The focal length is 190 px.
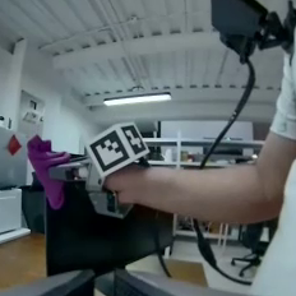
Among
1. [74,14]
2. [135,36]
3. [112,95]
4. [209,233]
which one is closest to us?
[74,14]

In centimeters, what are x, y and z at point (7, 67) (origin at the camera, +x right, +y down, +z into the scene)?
(-162.0, -106.3, 187.5)

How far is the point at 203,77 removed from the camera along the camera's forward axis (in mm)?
3239

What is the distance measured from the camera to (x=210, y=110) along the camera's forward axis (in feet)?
12.57

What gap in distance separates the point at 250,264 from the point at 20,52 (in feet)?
12.09

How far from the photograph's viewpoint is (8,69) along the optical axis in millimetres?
1901

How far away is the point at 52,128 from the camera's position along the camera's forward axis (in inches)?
99.76

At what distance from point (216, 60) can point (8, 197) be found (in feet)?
9.88

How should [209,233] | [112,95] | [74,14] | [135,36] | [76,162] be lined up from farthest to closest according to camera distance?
[112,95] → [209,233] → [135,36] → [74,14] → [76,162]

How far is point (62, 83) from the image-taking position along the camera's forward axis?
3.12 meters

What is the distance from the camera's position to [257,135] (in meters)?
4.53

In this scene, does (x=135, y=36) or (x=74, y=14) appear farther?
(x=135, y=36)

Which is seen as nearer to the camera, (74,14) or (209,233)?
(74,14)

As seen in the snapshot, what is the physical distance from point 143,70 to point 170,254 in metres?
2.72

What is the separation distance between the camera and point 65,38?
2146 mm

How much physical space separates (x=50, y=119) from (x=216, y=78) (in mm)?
2717

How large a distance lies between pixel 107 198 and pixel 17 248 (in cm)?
73.3

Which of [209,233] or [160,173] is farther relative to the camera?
[209,233]

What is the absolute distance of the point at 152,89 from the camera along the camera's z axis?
3.72 m

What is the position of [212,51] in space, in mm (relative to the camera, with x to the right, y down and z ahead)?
(895, -1285, 2571)

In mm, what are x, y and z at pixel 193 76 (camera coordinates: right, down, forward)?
(763, -1179, 3229)

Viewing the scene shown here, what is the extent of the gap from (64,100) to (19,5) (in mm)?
1816

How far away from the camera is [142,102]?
160.54 inches
